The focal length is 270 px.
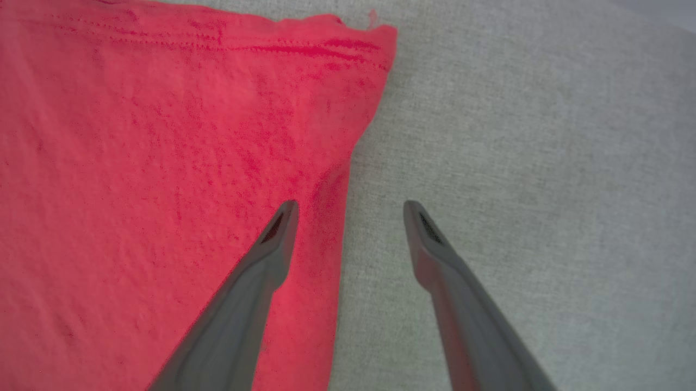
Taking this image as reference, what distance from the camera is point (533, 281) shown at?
0.547 feet

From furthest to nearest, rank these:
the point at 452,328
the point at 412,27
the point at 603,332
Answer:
the point at 603,332 → the point at 412,27 → the point at 452,328

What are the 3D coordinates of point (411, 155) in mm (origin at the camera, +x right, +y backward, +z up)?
(38, -154, 22)

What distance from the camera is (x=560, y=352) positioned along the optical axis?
176 millimetres

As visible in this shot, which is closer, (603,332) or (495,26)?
(495,26)

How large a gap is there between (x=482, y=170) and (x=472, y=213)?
2.6 centimetres

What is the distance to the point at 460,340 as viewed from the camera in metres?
0.062

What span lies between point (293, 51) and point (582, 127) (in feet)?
0.591

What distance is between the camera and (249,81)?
132mm

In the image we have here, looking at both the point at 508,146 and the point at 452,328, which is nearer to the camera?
the point at 452,328

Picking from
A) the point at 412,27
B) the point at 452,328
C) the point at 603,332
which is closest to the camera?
the point at 452,328

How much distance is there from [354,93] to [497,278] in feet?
0.464

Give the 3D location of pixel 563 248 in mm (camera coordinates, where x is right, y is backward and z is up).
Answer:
(139, -166, -36)

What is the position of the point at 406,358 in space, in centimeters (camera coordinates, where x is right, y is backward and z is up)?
(3.8, -16.8, -10.6)

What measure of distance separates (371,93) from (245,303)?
11.9 cm

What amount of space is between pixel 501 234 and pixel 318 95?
0.444 ft

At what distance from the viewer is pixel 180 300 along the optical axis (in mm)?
134

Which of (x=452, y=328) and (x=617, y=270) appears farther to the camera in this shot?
(x=617, y=270)

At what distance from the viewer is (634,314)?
0.176 m

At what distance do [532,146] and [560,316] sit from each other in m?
0.115

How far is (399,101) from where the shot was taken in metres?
0.152

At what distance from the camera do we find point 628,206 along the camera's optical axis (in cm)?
16.7

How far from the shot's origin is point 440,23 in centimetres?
15.3
